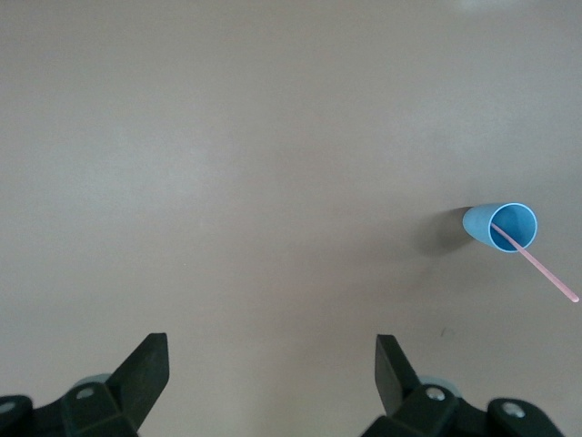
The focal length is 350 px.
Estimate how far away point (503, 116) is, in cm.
62.3
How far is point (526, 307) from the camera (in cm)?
66.1
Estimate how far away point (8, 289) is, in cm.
62.4
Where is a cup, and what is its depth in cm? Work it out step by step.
Pixel: (516, 218)
Opposite edges: (465, 228), (536, 228)
Apparent size = 536 - 465 = 71 px
True size: about 10.9 cm
Depth = focal length * true size / apparent size = 350 * 10.9 / 71 = 53.7 cm
